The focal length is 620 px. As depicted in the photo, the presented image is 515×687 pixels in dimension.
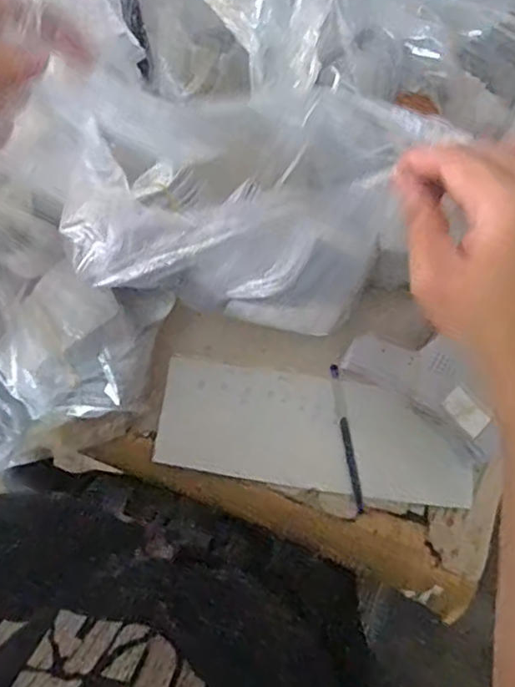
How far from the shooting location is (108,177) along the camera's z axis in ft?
1.338

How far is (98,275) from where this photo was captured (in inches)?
17.55

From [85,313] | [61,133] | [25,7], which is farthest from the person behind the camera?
[85,313]

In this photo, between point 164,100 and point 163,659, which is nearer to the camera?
point 163,659

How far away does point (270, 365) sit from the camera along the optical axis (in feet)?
1.929

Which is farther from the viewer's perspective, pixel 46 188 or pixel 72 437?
pixel 72 437

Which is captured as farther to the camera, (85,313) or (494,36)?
(494,36)

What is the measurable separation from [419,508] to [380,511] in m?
0.035

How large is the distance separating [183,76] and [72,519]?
0.390 meters

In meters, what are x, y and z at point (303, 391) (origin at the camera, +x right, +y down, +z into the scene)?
(0.043, 0.044, 0.590)

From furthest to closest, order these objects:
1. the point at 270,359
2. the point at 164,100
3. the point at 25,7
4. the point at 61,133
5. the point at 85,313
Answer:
the point at 270,359
the point at 164,100
the point at 85,313
the point at 61,133
the point at 25,7

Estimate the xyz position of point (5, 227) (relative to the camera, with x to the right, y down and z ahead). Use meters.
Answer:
(-0.197, -0.091, 0.470)

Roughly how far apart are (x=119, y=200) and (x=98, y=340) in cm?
12.2

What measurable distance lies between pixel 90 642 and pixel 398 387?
35.4cm

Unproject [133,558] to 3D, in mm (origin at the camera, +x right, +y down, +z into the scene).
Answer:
(-69, 118, 360)

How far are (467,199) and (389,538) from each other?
14.88 inches

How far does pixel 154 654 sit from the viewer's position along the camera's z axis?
294 mm

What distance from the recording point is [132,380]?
1.748ft

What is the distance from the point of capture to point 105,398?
51.4 centimetres

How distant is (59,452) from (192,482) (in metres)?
0.122

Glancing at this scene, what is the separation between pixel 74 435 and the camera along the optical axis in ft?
1.847

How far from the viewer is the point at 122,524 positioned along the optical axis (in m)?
0.396

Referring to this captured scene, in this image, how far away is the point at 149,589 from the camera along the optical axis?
33.8 centimetres
